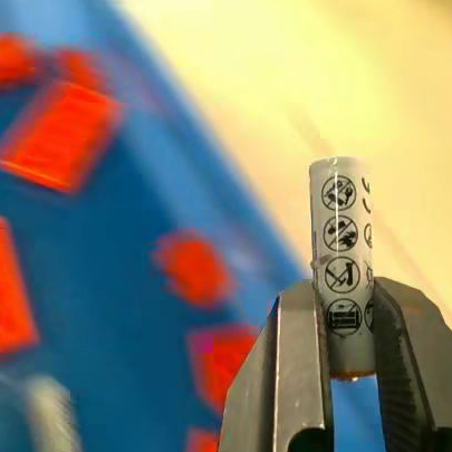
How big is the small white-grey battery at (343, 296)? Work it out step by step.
True span: about 4.8 cm
Opposite edges: (339, 157), (346, 378)
Apparent span = sqrt((346 - 339)^2 + (378 - 157)^2) = 221 px
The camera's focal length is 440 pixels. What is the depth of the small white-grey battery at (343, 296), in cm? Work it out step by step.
Depth = focal length * true span / apparent span = 440 * 4.8 / 221 = 9.6 cm
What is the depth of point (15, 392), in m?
0.170
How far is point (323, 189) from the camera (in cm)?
9.9
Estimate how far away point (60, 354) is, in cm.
17.9
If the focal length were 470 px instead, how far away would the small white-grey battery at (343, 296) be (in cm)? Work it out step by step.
Depth = focal length * true span / apparent span = 470 * 4.8 / 221 = 10.2 cm
